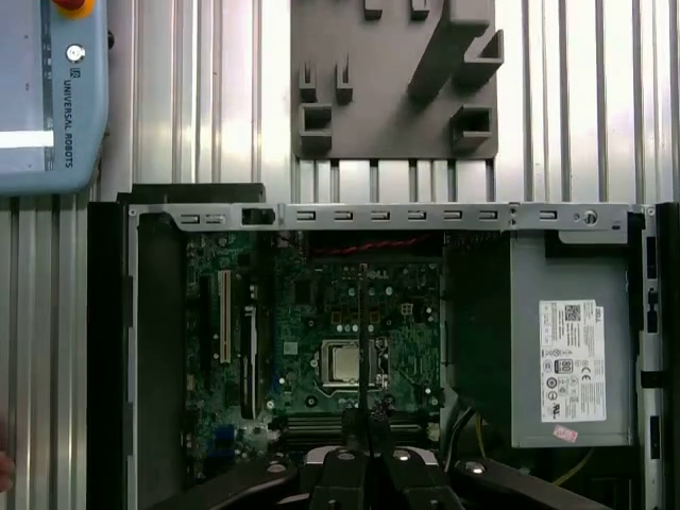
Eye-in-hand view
Consider two statements: the teach pendant is to the right of the power supply, and the teach pendant is to the left of the power supply. Which statement fails, the first claim or the second claim?
1: the second claim
2: the first claim
Answer: 2
The teach pendant should sit in the middle of the final image. Trimming is not allowed, only adding canvas: which side, right or left?
1: right
2: left
Answer: 2
If you spun the picture half a turn, which of the teach pendant or the power supply would sit higher in the frame?
1: the teach pendant
2: the power supply
Answer: 2
Cutting a strip off one side of this photo to lose the processor socket but keep the power supply, which side should I cut, left or right?
1: right
2: left
Answer: 2
